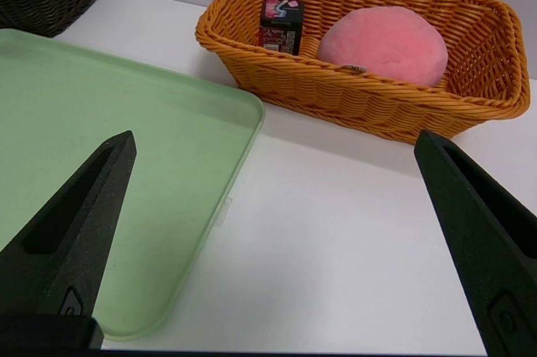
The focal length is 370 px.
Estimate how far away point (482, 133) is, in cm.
38.7
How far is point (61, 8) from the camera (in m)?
0.468
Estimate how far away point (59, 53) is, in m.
0.452
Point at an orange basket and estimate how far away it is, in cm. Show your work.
Pixel: (358, 97)
Edges: (198, 22), (529, 84)
Span in the image = √((529 − 198)² + (84 − 22)²) = 337 px
Actual span ≈ 28.9 cm
Depth = focal length × actual span / span in the image = 370 × 28.9 / 337 = 31.7 cm
